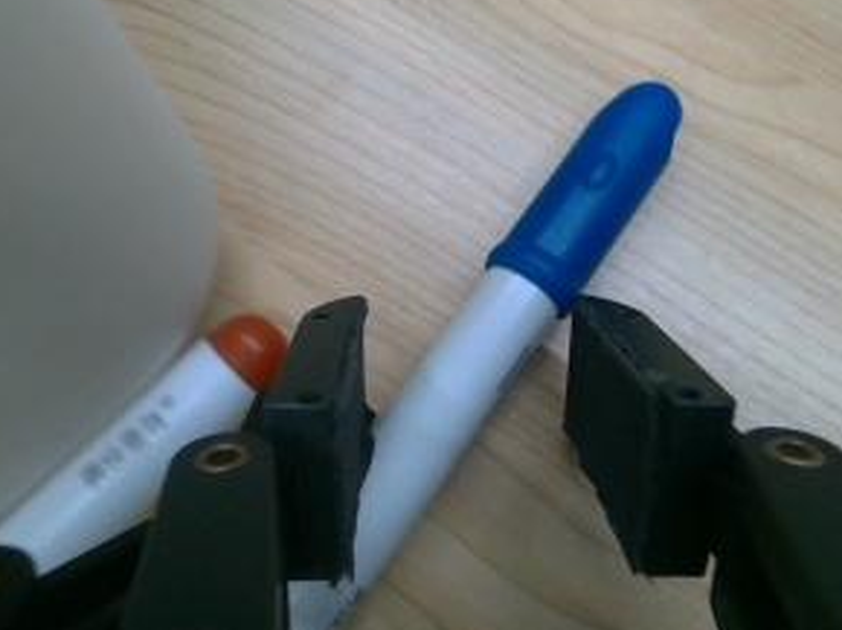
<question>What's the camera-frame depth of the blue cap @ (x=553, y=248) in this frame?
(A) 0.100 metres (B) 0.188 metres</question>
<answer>(A) 0.100 metres</answer>
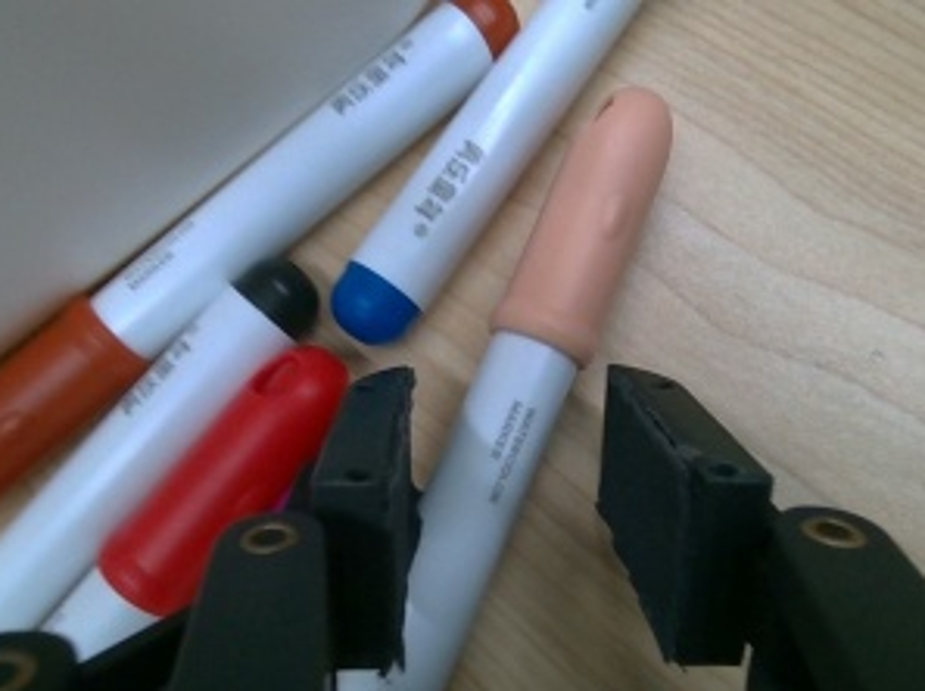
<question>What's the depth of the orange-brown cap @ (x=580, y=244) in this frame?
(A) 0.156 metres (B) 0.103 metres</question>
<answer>(B) 0.103 metres</answer>
